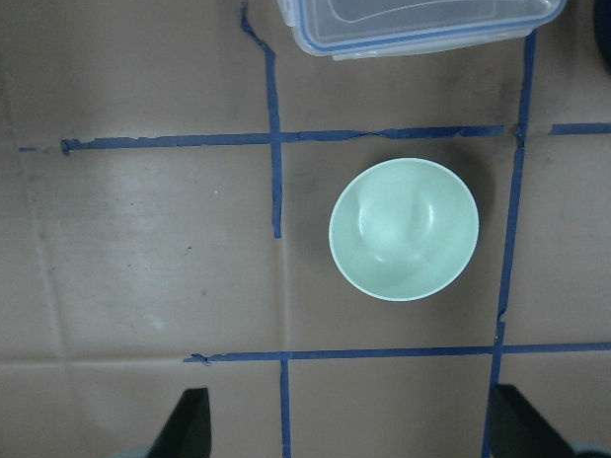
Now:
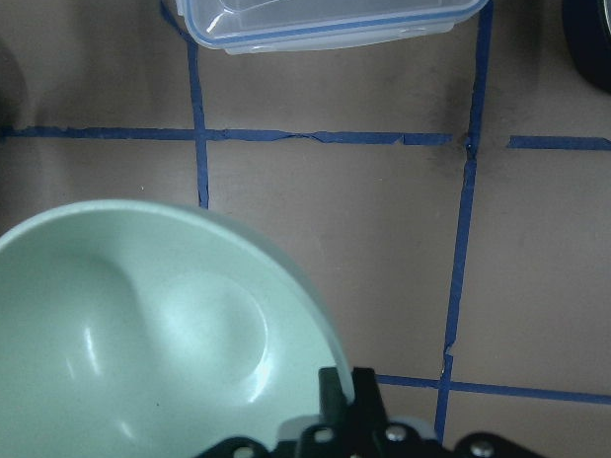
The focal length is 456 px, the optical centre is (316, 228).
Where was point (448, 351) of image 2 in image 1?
[501, 319]
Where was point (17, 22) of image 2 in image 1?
[88, 35]
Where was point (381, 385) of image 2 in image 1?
[443, 356]
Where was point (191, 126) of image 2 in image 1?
[267, 130]
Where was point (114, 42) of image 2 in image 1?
[190, 54]
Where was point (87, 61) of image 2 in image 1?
[162, 72]
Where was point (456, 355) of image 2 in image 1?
[508, 321]
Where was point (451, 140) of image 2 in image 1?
[504, 131]
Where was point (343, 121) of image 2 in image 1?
[409, 119]
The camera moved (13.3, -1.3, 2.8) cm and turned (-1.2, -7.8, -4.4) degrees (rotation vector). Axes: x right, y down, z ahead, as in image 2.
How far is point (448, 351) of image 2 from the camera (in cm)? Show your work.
In image 1: (501, 319)
Lens distortion: small
With the camera's turn undone = (501, 319) rotated by (1.2, 7.8, 4.4) degrees = (569, 332)
Parallax in x = 569 - 448 = 121 px
Pixels from centre = 569 - 316 = 253 px
Depth = (focal length * move right - pixels from centre * move ahead) / parallax = (456 * 13.3 - 253 * 2.8) / 121 = (6064.8 - 708.4) / 121 = 5356.4 / 121 = 44.3 cm
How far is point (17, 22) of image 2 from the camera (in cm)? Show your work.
In image 1: (88, 35)
Lens distortion: small
With the camera's turn undone = (88, 35) rotated by (1.2, 7.8, 4.4) degrees = (174, 20)
Parallax in x = 174 - 17 = 157 px
Pixels from centre = 174 - 316 = -142 px
Depth = (focal length * move right - pixels from centre * move ahead) / parallax = (456 * 13.3 - (-142) * 2.8) / 157 = (6064.8 - (-397.6)) / 157 = 6462.4 / 157 = 41.2 cm
